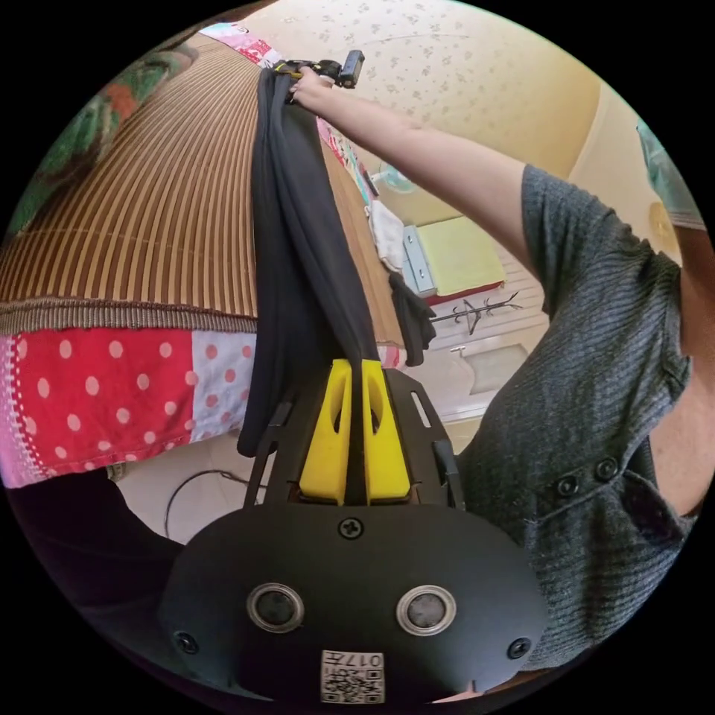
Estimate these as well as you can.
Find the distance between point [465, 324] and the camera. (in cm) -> Maybe 276.3 cm.
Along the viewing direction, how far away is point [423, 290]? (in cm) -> 247.7 cm, roughly.
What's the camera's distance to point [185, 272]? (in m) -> Looks like 0.105 m.
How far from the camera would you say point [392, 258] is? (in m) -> The depth is 1.010 m.
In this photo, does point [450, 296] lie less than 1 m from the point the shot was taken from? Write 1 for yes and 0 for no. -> 0
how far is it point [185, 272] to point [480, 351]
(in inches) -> Estimated: 126.1 in.
